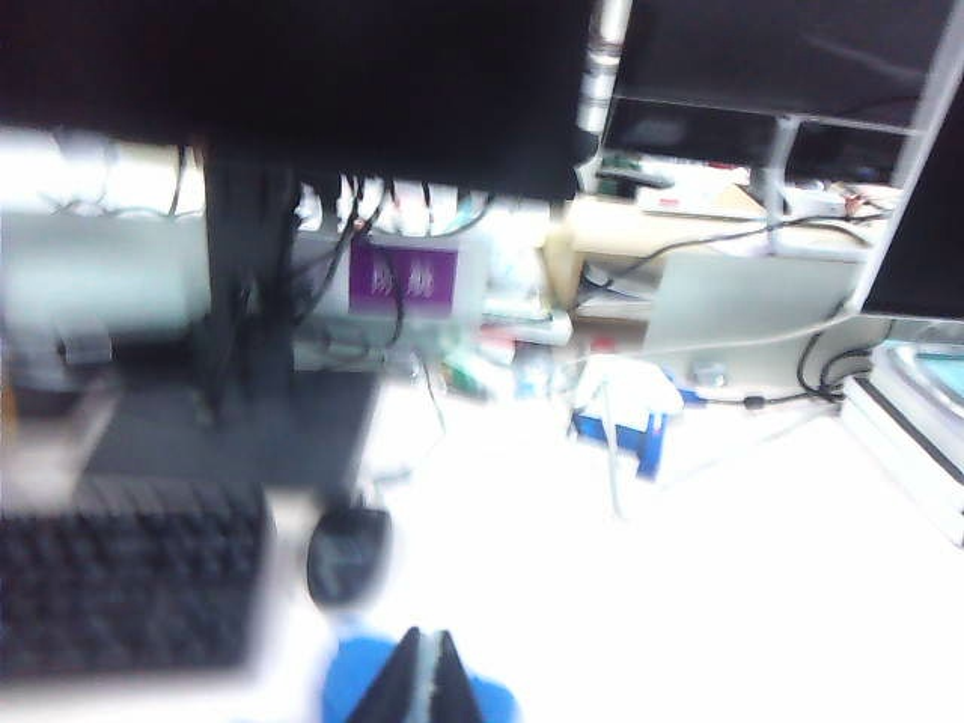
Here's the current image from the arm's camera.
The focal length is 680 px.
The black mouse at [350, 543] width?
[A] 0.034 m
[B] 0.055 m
B
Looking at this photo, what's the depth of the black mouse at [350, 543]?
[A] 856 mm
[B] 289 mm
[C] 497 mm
C
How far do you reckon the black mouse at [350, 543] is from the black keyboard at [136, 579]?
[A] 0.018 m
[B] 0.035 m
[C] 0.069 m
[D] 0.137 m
D
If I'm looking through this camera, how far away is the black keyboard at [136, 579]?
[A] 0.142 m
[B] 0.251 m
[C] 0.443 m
C
